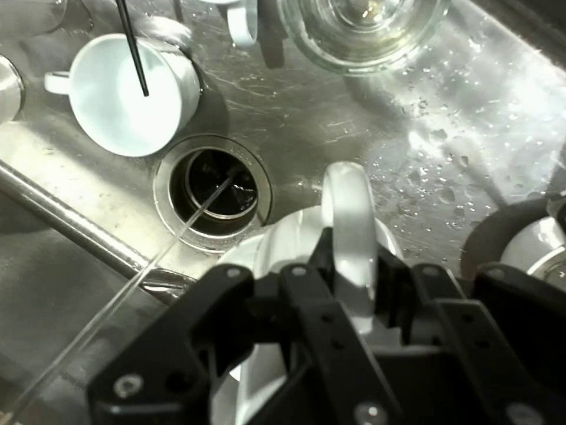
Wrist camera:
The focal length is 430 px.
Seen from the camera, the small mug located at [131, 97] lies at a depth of 367 mm.
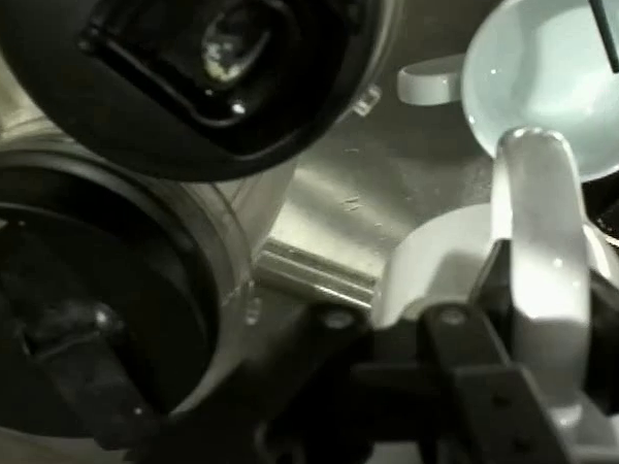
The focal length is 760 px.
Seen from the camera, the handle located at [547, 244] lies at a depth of 142 mm.
